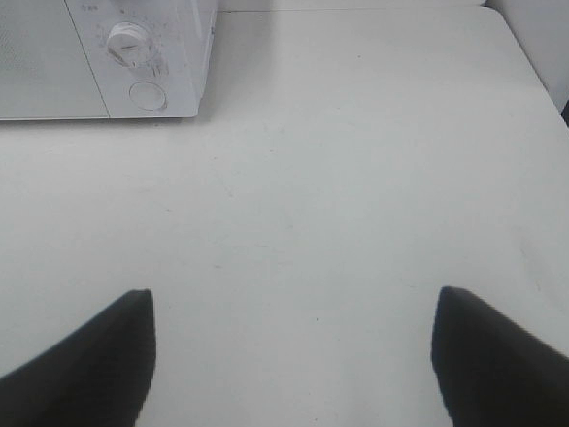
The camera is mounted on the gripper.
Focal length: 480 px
How far into the scene is the spot at pixel (390, 408), counting from the camera? Tell me briefly.
Answer:
About 34.4 centimeters.
how about the spot at pixel (483, 145), is it farther than 80 centimeters from the camera
Answer:
No
Estimate how far from the lens the spot at pixel (272, 425) is. Tell me briefly.
Answer:
34.0 centimeters, roughly.
How far does the camera sit from the spot at pixel (14, 293)? Tell me briefly.
Answer:
It's 41.0 centimeters away.
